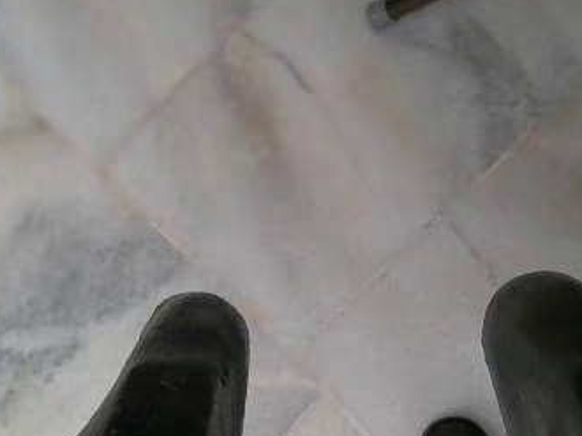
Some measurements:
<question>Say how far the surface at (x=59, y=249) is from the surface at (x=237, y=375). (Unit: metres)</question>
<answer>0.670 meters.</answer>
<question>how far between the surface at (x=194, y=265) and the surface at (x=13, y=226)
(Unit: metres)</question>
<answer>0.191 meters.</answer>
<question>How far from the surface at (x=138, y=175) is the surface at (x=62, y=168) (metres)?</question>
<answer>0.079 meters.</answer>
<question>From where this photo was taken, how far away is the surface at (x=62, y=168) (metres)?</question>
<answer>0.736 meters.</answer>
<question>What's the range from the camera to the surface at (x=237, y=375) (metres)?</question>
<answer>0.088 meters.</answer>
